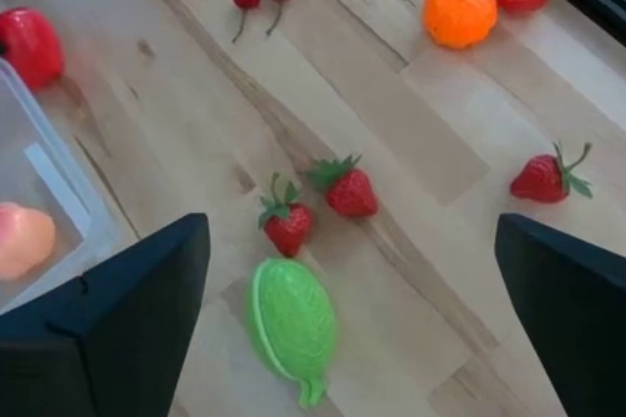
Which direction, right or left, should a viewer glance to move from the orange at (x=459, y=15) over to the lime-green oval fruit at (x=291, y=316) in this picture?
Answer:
left
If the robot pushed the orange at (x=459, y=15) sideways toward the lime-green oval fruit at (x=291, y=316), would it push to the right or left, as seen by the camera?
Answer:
left
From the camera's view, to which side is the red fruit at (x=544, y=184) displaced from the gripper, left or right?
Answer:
right
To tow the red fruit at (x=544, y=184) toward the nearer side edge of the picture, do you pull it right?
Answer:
yes
